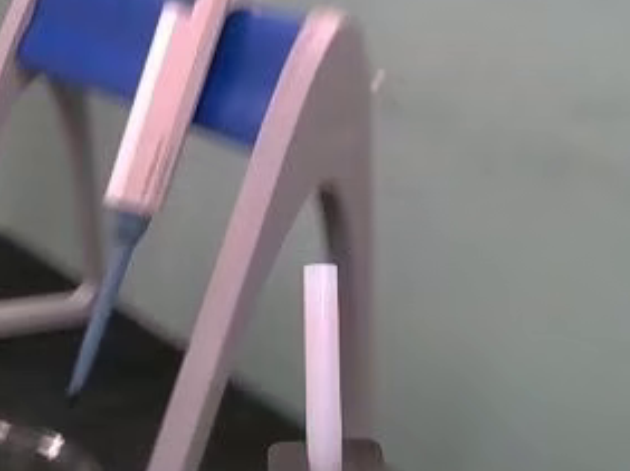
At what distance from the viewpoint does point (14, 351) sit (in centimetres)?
62.0

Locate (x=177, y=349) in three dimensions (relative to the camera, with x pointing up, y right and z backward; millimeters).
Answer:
(-84, -103, -660)

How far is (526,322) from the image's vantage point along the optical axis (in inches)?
30.51

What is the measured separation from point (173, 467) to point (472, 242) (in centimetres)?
45.4

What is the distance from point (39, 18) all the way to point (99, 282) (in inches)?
9.17

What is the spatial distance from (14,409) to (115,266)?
0.16m

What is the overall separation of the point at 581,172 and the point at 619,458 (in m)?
0.23

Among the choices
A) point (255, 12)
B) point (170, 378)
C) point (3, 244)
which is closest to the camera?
point (255, 12)

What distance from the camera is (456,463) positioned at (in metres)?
0.85

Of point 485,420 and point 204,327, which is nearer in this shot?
point 204,327

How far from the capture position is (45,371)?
1.964ft

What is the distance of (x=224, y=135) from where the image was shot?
1.432ft

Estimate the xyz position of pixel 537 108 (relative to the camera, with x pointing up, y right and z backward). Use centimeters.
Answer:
(10.7, 18.5, -74.0)

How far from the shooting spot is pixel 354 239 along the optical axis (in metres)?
0.45

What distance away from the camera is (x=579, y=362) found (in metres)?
0.74

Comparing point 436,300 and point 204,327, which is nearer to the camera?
point 204,327

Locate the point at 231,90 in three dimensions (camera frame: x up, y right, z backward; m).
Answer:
(0.073, -0.042, -0.435)

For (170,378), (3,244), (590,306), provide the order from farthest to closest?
1. (3,244)
2. (590,306)
3. (170,378)

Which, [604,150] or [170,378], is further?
[604,150]

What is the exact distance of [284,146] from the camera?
39.4 centimetres

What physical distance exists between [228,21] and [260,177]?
0.306 feet

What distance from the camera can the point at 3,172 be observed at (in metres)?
1.46

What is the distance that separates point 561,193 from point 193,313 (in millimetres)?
531
